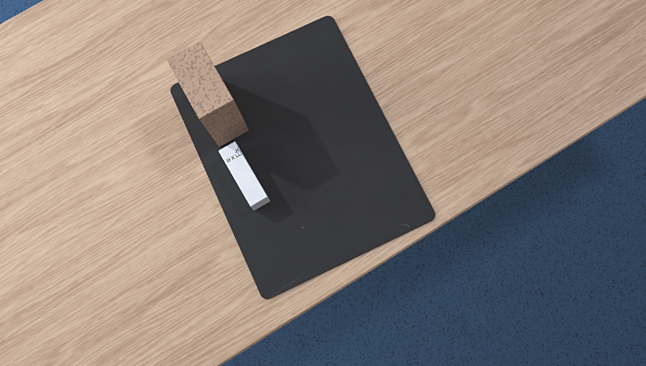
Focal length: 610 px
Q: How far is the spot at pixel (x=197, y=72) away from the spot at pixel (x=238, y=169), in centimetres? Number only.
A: 13.6
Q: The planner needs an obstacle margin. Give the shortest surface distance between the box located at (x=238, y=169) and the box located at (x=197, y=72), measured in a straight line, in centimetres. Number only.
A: 1.4
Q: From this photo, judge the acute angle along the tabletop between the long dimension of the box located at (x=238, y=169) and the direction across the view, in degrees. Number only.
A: 59
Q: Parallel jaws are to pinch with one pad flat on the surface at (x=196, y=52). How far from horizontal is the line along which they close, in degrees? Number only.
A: 90
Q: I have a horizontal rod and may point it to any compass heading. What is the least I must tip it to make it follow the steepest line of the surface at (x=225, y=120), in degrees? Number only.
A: 90
